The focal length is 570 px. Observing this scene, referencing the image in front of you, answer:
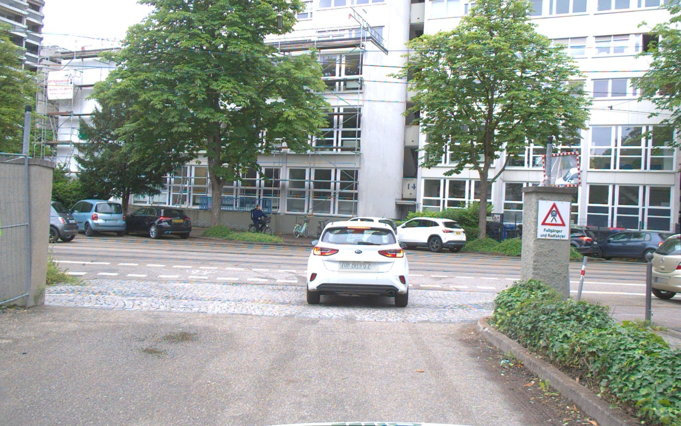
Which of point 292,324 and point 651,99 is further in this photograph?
point 651,99

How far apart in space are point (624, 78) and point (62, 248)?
3497 centimetres

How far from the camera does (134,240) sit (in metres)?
25.2

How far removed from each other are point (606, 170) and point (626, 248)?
37.3ft

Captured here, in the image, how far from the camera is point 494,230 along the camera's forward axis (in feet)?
116

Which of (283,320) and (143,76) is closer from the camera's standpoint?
(283,320)

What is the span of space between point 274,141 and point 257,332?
2627cm

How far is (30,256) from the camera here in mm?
7712

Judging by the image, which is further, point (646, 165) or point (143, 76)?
point (646, 165)

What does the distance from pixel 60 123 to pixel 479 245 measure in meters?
32.6

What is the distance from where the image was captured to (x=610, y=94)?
38.3m

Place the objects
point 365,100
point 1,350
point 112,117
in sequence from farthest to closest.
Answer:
point 365,100, point 112,117, point 1,350

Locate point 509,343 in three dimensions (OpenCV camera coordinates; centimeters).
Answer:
(183, 143, 640)

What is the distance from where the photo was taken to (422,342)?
6.92 meters

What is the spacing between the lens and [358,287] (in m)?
9.57

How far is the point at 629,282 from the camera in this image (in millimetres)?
16414

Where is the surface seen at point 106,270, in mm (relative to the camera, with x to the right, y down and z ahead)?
(-5895, 1439, 14121)

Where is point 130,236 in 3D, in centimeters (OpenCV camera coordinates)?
(-1024, 123, 2721)

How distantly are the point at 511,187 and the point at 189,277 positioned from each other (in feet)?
111

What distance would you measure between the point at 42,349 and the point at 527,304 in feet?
17.3

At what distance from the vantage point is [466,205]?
4005 cm

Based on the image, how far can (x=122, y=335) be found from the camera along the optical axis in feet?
21.9

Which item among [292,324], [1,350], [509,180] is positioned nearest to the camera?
[1,350]
